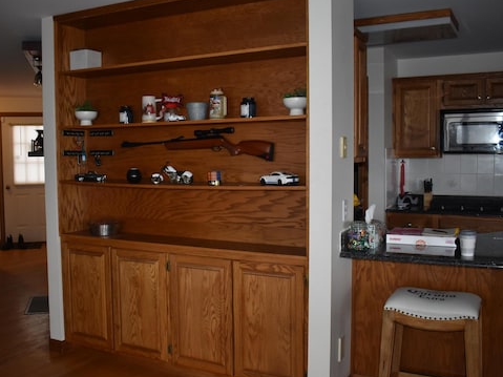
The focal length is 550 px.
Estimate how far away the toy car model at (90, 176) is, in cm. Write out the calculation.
Edges: (74, 176), (107, 177)
Physical size ≈ 22.3 cm
Size in pixels = √((107 − 74)² + (177 − 176)²) = 33 px
Distance = focal length × physical size ÷ size in pixels = 550 × 22.3 ÷ 33 = 371.7 cm
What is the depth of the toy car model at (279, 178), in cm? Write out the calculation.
Edges: (259, 178), (299, 178)
Physical size ≈ 22.1 cm
Size in pixels = 299 − 259 = 40 px
Distance = focal length × physical size ÷ size in pixels = 550 × 22.1 ÷ 40 = 303.9 cm
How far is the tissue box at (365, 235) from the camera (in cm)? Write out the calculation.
Edges: (342, 235), (384, 235)
Physical size ≈ 23.5 cm
Size in pixels = 384 − 342 = 42 px
Distance = focal length × physical size ÷ size in pixels = 550 × 23.5 ÷ 42 = 307.7 cm
